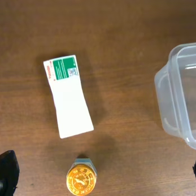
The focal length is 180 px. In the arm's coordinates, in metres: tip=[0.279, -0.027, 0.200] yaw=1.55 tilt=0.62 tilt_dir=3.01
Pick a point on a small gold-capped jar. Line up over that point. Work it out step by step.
Small gold-capped jar: at (81, 179)
Spot straight below the gripper: (97, 135)
Offset right in the picture: about -0.022 m
Offset up in the picture: about -0.053 m
Picture right, in the arm's axes = (cos(yaw), sin(yaw)) = (cos(1.55), sin(1.55)) = (0.021, 1.000)
Picture up, in the arm's axes = (-sin(yaw), cos(yaw)) = (-1.000, 0.021)
Move = offset right * picture right + offset up * picture up = -0.022 * (0.021, 1.000) + (-0.053) * (-1.000, 0.021) = (0.053, -0.023) m
New position = tip + move = (0.279, -0.027) + (0.053, -0.023) = (0.332, -0.050) m
Distance to move = sqrt(0.053^2 + (-0.023)^2) = 0.058 m
Lined up to begin with (within 0.02 m)? 0.058 >= 0.02, so no
